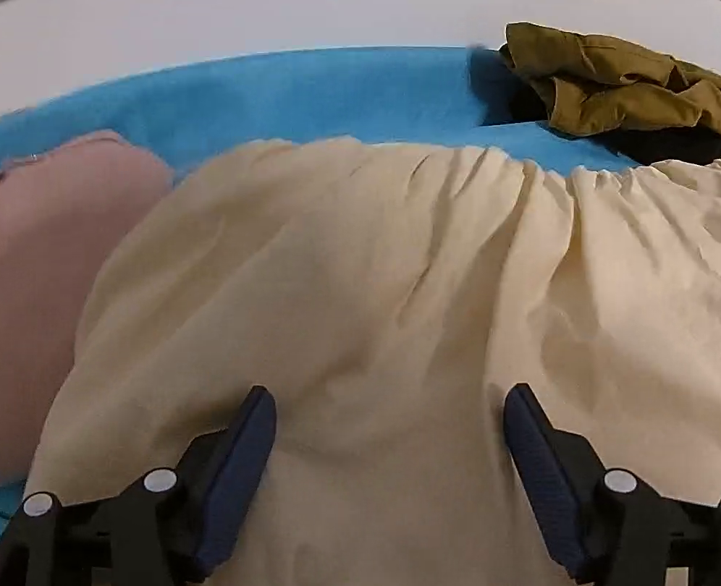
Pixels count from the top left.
the spot at (565,372) distance to camera:
131 millimetres
the spot at (588,372) range from camera:
130 millimetres
distance from camera to the spot at (307,22):
280 millimetres
farther object (the spot at (430,306) | the spot at (371,464)):
The spot at (430,306)
the spot at (504,75) depth from viewpoint:
348 millimetres
